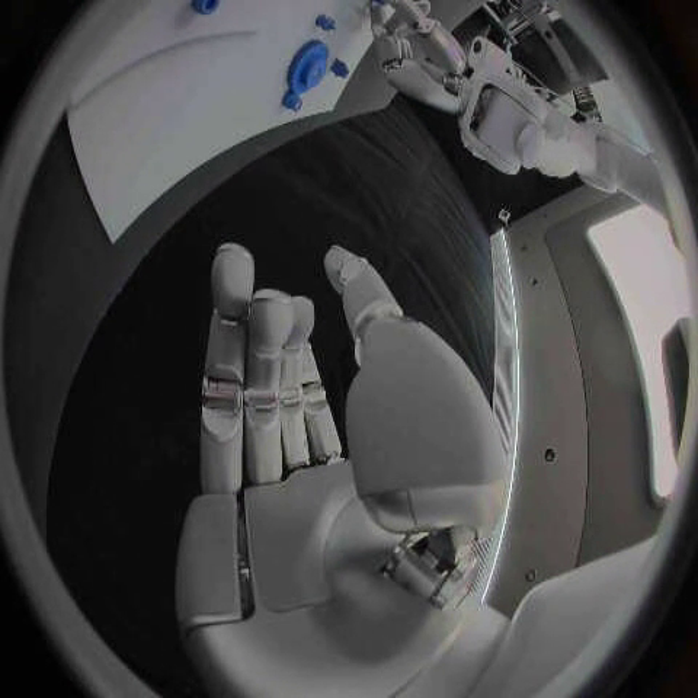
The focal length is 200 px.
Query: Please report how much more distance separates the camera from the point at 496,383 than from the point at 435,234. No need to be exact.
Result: 9 in
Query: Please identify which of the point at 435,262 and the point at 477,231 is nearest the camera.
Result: the point at 435,262
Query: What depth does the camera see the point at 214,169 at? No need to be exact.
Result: 6 in
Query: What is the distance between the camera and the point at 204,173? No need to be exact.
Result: 6 in
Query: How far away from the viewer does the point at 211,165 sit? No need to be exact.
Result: 6 in
